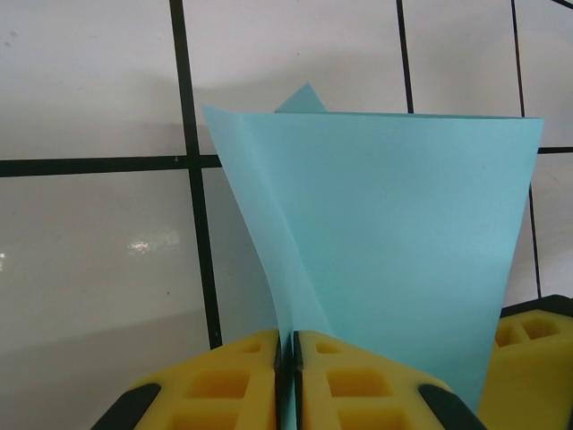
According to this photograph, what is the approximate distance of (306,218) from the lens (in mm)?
108

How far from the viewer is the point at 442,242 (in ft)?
0.342

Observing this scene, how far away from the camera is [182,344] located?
0.337 ft

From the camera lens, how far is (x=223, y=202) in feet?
0.363

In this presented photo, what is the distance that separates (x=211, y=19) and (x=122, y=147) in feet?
0.165

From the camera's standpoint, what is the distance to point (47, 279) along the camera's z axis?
0.284 ft

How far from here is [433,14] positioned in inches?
6.60

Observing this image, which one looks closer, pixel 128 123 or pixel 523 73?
pixel 128 123

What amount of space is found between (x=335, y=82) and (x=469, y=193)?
0.218ft

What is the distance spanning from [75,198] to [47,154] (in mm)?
12

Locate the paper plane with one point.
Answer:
(394, 233)

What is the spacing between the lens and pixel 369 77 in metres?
0.144

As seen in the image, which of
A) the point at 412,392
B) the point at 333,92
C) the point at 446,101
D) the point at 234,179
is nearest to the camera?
the point at 412,392

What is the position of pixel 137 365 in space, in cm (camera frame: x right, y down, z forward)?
(-4.0, 4.1, 9.6)

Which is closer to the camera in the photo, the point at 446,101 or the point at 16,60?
the point at 16,60

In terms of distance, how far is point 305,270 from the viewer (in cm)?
11.2

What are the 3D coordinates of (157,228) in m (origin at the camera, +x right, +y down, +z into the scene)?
(-0.036, 0.003, 0.100)

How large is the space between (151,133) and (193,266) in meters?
0.040
